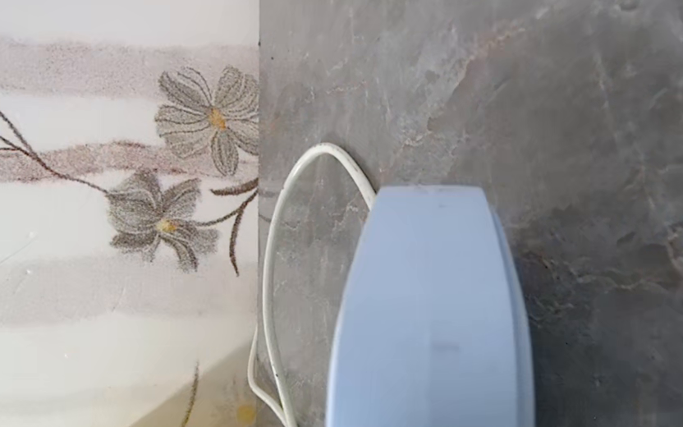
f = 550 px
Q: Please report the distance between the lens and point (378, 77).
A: 9.9 inches
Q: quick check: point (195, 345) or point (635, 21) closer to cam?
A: point (635, 21)
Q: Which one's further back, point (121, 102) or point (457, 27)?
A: point (121, 102)
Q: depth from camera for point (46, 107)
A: 21.4 inches
